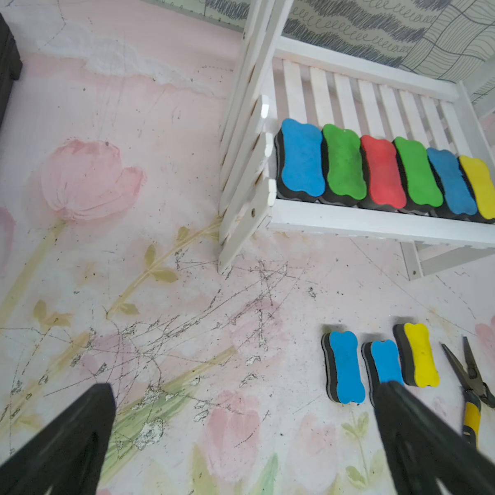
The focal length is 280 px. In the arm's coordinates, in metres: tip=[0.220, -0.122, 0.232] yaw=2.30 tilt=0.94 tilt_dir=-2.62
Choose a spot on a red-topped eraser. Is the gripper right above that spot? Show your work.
Red-topped eraser: pixel (386, 196)
Going straight down, the gripper lands at: (189, 386)
Offset right in the image ≈ 0.143 m
Offset up in the image ≈ 0.138 m
Image right, in the arm's axes = (cos(yaw), sin(yaw)) = (cos(2.30), sin(2.30)) = (-0.666, 0.746)
Image up, in the arm's axes = (-sin(yaw), cos(yaw)) = (-0.746, -0.666)
Move = offset right · image right + offset up · image up = 0.143 · (-0.666, 0.746) + 0.138 · (-0.746, -0.666) = (-0.198, 0.015) m
Target = tip + move = (0.220, -0.122) + (-0.198, 0.015) = (0.022, -0.107) m
Length of the move = √((-0.198)² + 0.015²) = 0.199 m
Lined up (within 0.02 m)? 0.199 ≥ 0.02, so no
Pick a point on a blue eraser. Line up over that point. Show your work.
Blue eraser: pixel (460, 203)
Going straight down, the gripper lands at: (189, 386)
Offset right in the image ≈ 0.230 m
Offset up in the image ≈ 0.146 m
Image right, in the arm's axes = (cos(yaw), sin(yaw)) = (cos(2.30), sin(2.30)) = (-0.666, 0.746)
Image up, in the arm's axes = (-sin(yaw), cos(yaw)) = (-0.746, -0.666)
Move = offset right · image right + offset up · image up = 0.230 · (-0.666, 0.746) + 0.146 · (-0.746, -0.666) = (-0.262, 0.074) m
Target = tip + move = (0.220, -0.122) + (-0.262, 0.074) = (-0.042, -0.048) m
Length of the move = √((-0.262)² + 0.074²) = 0.272 m
Lined up already (within 0.02 m)? 0.272 ≥ 0.02, so no
